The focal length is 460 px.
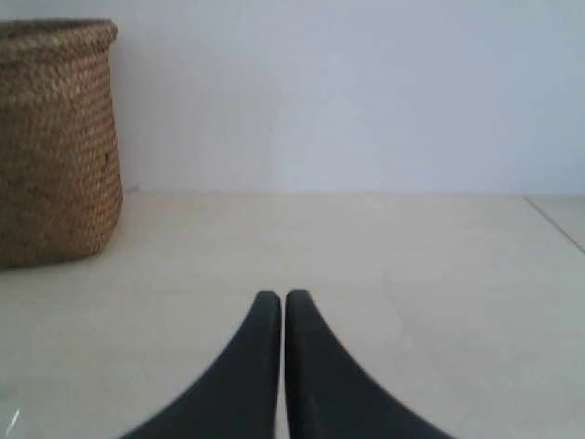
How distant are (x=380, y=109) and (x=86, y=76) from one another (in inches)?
14.88

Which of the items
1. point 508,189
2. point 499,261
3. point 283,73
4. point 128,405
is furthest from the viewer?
point 508,189

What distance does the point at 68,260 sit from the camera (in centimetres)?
52.9

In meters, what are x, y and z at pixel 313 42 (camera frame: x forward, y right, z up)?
(0.598, 0.028, 0.233)

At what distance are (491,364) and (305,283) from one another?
19.1 cm

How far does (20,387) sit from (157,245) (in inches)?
8.82

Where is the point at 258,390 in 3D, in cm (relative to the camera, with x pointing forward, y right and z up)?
(7.3, -0.5, -2.7)

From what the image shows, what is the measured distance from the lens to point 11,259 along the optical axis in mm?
507

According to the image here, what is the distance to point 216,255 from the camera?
1.794 ft

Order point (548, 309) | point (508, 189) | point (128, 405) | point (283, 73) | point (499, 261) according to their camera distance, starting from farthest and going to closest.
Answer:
1. point (508, 189)
2. point (283, 73)
3. point (499, 261)
4. point (548, 309)
5. point (128, 405)

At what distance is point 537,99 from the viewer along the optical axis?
63.8cm

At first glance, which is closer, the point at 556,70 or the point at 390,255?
the point at 390,255

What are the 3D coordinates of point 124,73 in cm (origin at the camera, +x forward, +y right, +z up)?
(61.6, -22.7, 19.8)

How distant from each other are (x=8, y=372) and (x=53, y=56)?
27.9 cm

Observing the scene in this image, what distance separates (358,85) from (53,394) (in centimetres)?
49.6

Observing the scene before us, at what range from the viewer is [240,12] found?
0.579 m

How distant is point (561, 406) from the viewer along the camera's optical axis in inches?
14.30

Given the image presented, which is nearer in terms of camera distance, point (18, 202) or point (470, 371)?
point (470, 371)

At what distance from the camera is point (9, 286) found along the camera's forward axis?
488mm

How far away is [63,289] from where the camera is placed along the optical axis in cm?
48.7

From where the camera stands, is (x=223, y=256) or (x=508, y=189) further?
(x=508, y=189)

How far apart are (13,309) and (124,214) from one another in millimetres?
209

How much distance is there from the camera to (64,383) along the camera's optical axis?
1.240ft
